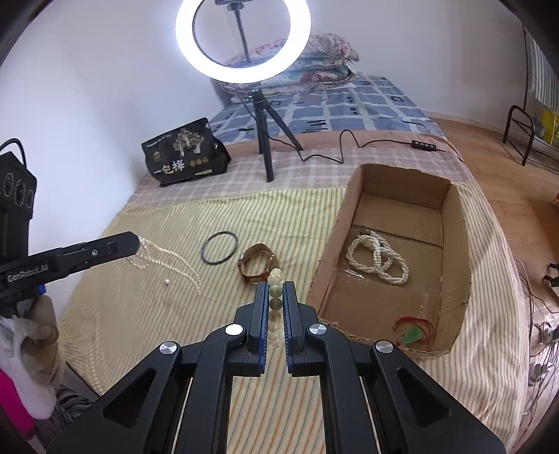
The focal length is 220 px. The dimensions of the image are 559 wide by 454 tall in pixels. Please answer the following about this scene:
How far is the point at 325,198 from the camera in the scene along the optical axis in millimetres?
371

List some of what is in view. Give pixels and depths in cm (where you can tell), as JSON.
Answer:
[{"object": "dark bangle", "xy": [219, 251]}, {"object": "tripod", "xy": [264, 139], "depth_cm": 42.4}, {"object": "red-cord green pendant", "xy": [412, 333]}, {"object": "cardboard box", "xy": [454, 223], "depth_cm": 22.6}, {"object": "pearl strand", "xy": [378, 258]}, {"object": "loose pearl", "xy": [184, 273], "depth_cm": 33.9}]

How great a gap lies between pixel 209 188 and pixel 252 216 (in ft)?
0.566

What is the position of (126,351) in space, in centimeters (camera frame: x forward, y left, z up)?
(26.0, 25.2, -20.3)

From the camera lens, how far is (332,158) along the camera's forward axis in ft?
1.479

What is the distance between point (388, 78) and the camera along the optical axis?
1073 mm

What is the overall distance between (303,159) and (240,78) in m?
0.231

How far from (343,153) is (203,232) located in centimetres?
34.9

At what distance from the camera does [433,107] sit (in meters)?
1.098

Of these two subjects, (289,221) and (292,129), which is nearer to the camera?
(289,221)

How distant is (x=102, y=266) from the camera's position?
406mm

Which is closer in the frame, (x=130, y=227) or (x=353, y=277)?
(x=353, y=277)

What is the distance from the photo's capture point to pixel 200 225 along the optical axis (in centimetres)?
40.6

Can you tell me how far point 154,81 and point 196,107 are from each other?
11.45 inches

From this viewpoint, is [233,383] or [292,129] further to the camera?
[292,129]

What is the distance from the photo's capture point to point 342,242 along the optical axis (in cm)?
28.6

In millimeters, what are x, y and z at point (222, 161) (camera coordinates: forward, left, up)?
(509, 131, 177)

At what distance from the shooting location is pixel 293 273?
29.2 cm
